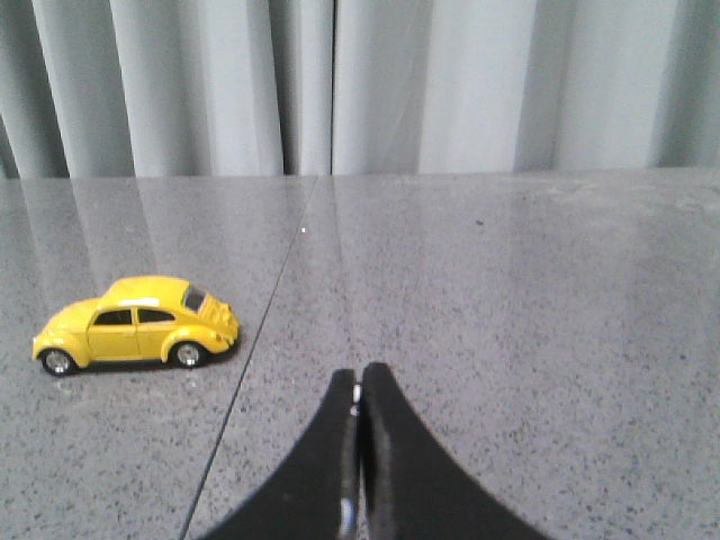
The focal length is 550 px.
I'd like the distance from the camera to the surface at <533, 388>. 11.0 in.
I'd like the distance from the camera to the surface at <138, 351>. 11.7 in.
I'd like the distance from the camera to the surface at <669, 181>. 24.8 in.
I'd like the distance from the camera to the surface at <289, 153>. 28.2 in.
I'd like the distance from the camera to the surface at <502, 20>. 24.5 in.
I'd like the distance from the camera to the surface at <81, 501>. 8.6 in.
